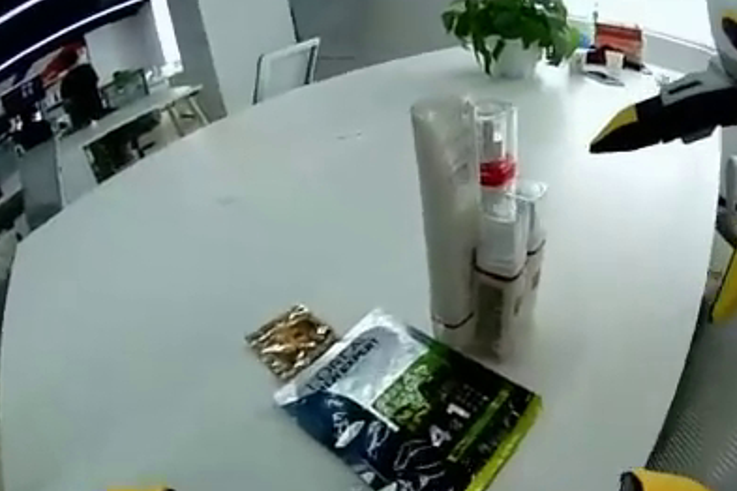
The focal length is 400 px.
Does a 40 millimetres opening suffice to grasp the gold packet near (x=289, y=340) across its width?
Answer:
No.
Give an estimate of the distance between the white bench near (x=209, y=283) and the green-and-black sachet near (x=415, y=415).
Answer:
They're about 277 millimetres apart.
Which one is closer up, the green-and-black sachet near (x=415, y=415) or the gold packet near (x=289, y=340)?
Answer:
It's the green-and-black sachet.
Of the tall white tube near (x=443, y=208) and the potted plant near (x=509, y=21), which sits deeper in the scene?
Answer:
The potted plant is further away.
